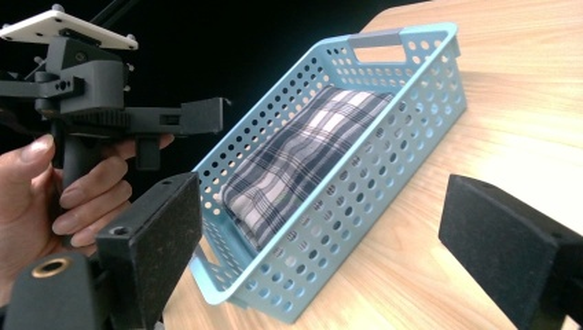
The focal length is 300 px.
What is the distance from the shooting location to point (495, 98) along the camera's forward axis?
0.283m

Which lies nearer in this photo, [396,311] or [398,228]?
[396,311]

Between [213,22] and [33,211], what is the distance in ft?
2.643

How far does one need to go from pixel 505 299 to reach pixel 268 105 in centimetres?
36.5

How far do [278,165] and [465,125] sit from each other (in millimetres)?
187

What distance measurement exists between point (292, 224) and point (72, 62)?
0.656 feet

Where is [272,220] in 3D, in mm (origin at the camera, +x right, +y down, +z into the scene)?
(-17, 52, 281)

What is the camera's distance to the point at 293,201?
278 millimetres

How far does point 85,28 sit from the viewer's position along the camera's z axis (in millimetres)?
223

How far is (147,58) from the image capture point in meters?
0.836

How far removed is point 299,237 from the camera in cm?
22.3

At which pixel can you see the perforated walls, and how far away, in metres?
(384, 129), 0.237 metres

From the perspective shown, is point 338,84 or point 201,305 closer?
point 201,305

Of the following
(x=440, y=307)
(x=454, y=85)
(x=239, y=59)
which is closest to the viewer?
(x=440, y=307)

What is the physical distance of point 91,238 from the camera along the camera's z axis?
0.708 ft

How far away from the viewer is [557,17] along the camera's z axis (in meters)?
0.304

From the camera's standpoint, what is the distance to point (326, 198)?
0.227m

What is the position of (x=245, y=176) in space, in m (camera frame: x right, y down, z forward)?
(-0.053, 0.014, 0.347)
